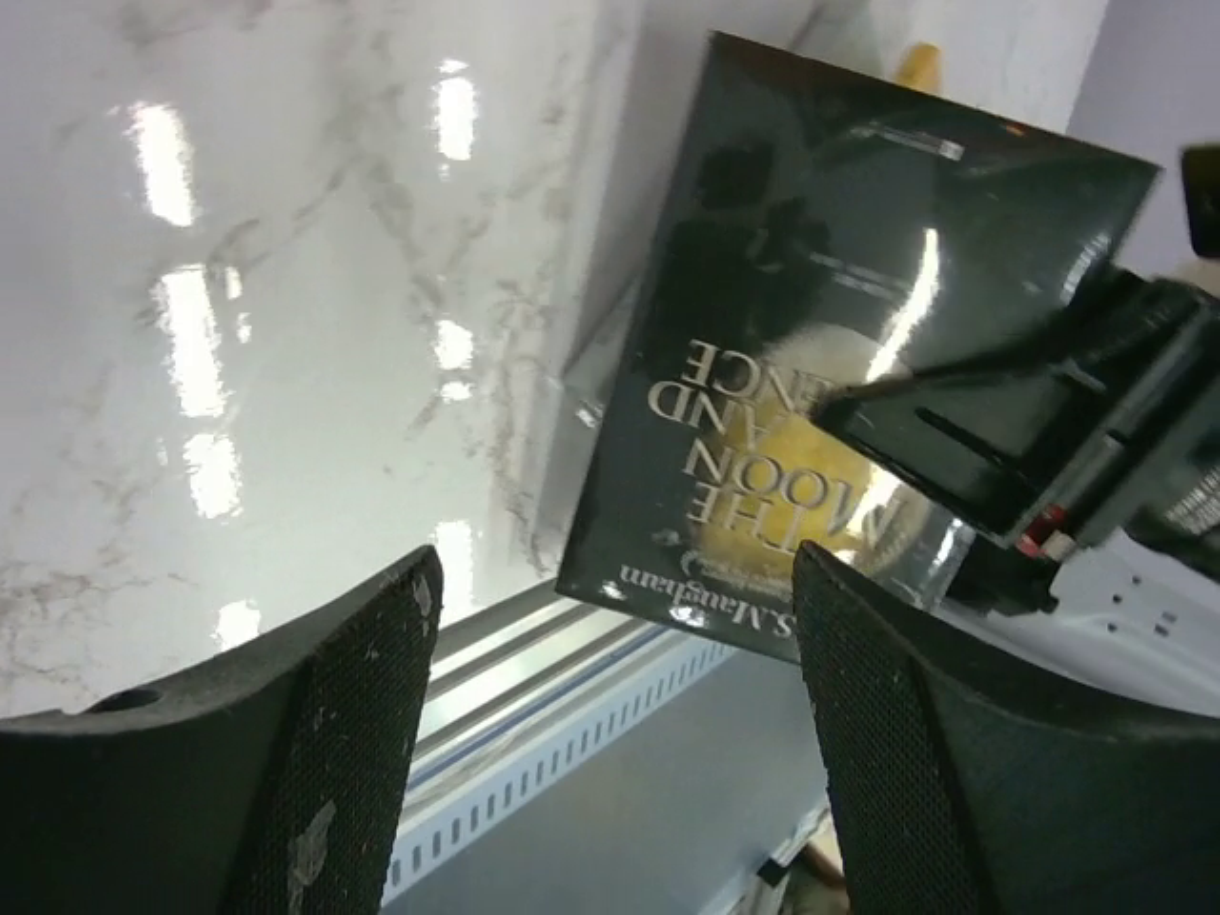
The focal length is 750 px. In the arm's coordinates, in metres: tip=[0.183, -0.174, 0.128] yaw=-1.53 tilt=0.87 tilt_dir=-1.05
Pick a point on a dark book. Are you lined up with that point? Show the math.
Dark book: pixel (862, 229)
Where the gripper would land if lowered vertically: (312, 381)
Offset right in the image ≈ 0.157 m
Offset up in the image ≈ 0.033 m
Image right, in the arm's axes = (cos(yaw), sin(yaw)) = (cos(-1.53), sin(-1.53)) = (0.041, -0.999)
Image up, in the arm's axes = (-sin(yaw), cos(yaw)) = (0.999, 0.041)
Move = offset right × image right + offset up × image up = 0.157 × (0.041, -0.999) + 0.033 × (0.999, 0.041) = (0.039, -0.155) m
New position = tip + move = (0.183, -0.174) + (0.039, -0.155) = (0.222, -0.329) m
Length of the move = √(0.039² + (-0.155)²) = 0.160 m
Lined up (within 0.02 m)? 0.160 ≥ 0.02, so no
